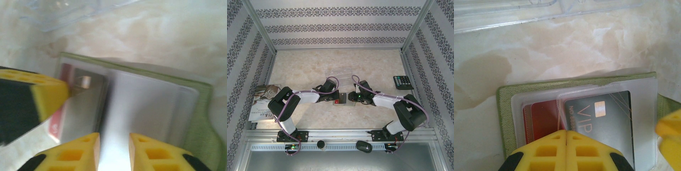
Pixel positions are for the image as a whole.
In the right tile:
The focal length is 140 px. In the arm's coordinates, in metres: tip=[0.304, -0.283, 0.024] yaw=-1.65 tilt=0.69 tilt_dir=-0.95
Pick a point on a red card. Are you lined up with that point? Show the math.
Red card: pixel (542, 117)
Where the gripper would land if lowered straight down: (558, 132)
Offset right in the picture ≈ -0.014 m
Offset up in the picture ≈ 0.015 m
Picture right, in the arm's axes = (cos(yaw), sin(yaw)) = (cos(-1.65), sin(-1.65)) = (-0.079, -0.997)
Picture up, in the arm's axes = (-sin(yaw), cos(yaw)) = (0.997, -0.079)
Move = offset right · picture right + offset up · picture up = -0.014 · (-0.079, -0.997) + 0.015 · (0.997, -0.079) = (0.016, 0.013) m
Goal = tip + move = (0.304, -0.283) + (0.016, 0.013) = (0.320, -0.270) m
Distance to move = √(0.016² + 0.013²) = 0.021 m
Lined up (within 0.02 m)? 0.021 ≥ 0.02, so no
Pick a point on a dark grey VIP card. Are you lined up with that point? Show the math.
Dark grey VIP card: pixel (603, 117)
Where the gripper would land if lowered straight down: (558, 132)
Offset right in the picture ≈ 0.035 m
Offset up in the picture ≈ 0.009 m
Picture right, in the arm's axes = (cos(yaw), sin(yaw)) = (cos(-1.65), sin(-1.65)) = (-0.079, -0.997)
Picture up, in the arm's axes = (-sin(yaw), cos(yaw)) = (0.997, -0.079)
Move = offset right · picture right + offset up · picture up = 0.035 · (-0.079, -0.997) + 0.009 · (0.997, -0.079) = (0.006, -0.036) m
Goal = tip + move = (0.304, -0.283) + (0.006, -0.036) = (0.310, -0.319) m
Distance to move = √(0.006² + (-0.036)²) = 0.036 m
Lined up (within 0.02 m)? 0.036 ≥ 0.02, so no
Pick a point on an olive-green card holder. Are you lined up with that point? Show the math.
Olive-green card holder: pixel (503, 107)
Where the gripper would land if lowered straight down: (558, 132)
Offset right in the picture ≈ -0.037 m
Offset up in the picture ≈ 0.023 m
Picture right, in the arm's axes = (cos(yaw), sin(yaw)) = (cos(-1.65), sin(-1.65)) = (-0.079, -0.997)
Picture up, in the arm's axes = (-sin(yaw), cos(yaw)) = (0.997, -0.079)
Move = offset right · picture right + offset up · picture up = -0.037 · (-0.079, -0.997) + 0.023 · (0.997, -0.079) = (0.026, 0.035) m
Goal = tip + move = (0.304, -0.283) + (0.026, 0.035) = (0.330, -0.248) m
Distance to move = √(0.026² + 0.035²) = 0.044 m
Lined up (within 0.02 m)? 0.044 ≥ 0.02, so no
